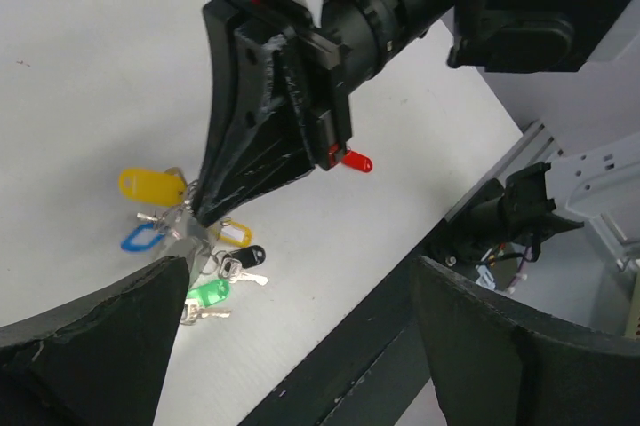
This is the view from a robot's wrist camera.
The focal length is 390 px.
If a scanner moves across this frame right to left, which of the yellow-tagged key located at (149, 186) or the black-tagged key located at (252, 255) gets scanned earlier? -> the black-tagged key
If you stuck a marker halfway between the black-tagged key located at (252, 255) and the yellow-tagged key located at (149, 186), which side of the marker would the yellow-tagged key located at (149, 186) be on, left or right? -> left
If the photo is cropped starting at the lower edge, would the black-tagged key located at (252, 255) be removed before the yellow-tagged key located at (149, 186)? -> yes
